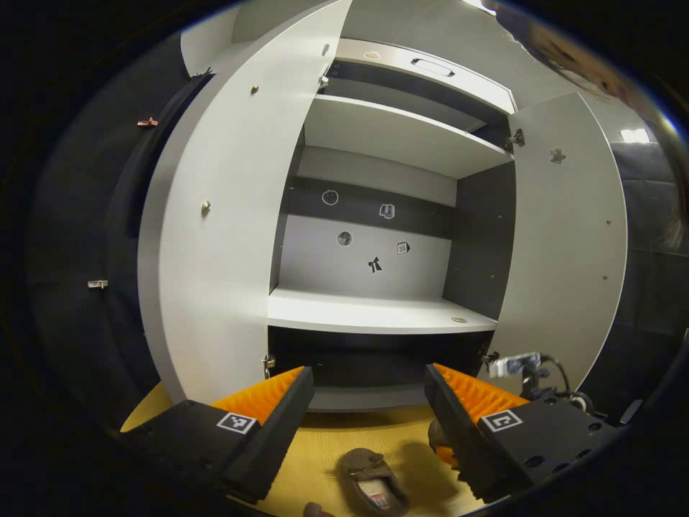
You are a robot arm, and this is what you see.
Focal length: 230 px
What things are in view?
An open cabinet with shelves and two doors, a brown shoe, a yellowish wooden surface, dark curtain-like fabric and black and orange gripper fingers are in view.
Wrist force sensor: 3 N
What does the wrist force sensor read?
The wrist force sensor reads 3 N.
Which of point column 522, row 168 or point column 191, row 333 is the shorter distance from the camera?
It's point column 191, row 333.
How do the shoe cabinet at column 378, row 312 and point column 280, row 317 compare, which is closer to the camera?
The closer one is point column 280, row 317.
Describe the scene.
A wide-angle view shows a white and dark grey cabinet with its doors standing open and its shelves mostly bare. Several small stickers or markings are on the back panel. In front, a brown shoe lies on a yellowish wooden surface between two black and orange gripper fingers.
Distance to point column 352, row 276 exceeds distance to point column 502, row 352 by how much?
Point column 352, row 276 is 11.0 in farther back.
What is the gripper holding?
Nothing, it's empty.
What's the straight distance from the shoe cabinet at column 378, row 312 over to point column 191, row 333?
Somewhere around 15.2 in.
